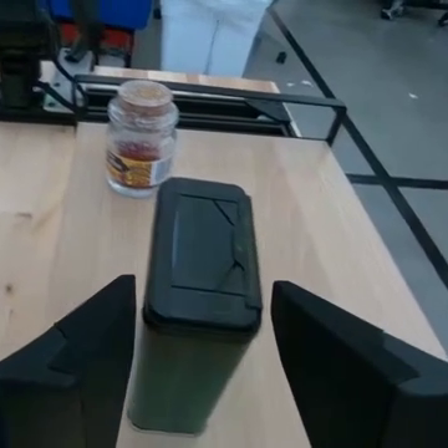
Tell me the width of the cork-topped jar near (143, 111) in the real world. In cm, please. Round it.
around 4 cm
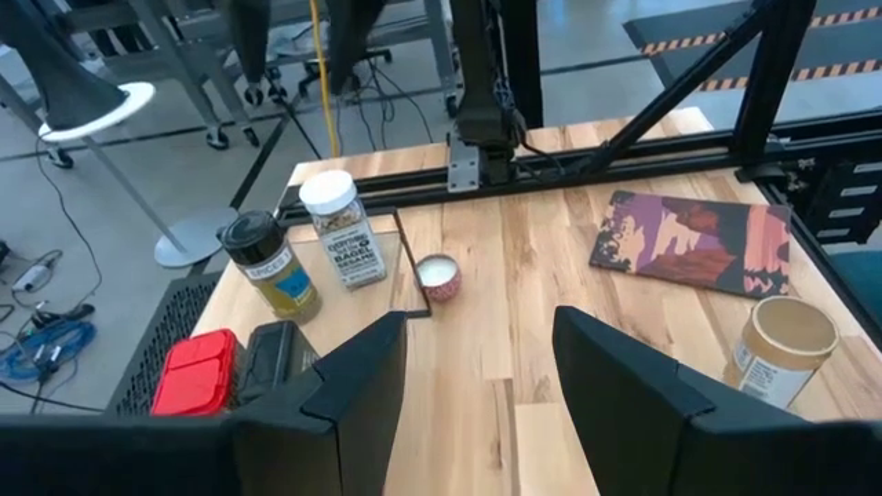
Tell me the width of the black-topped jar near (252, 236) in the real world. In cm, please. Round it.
around 4 cm
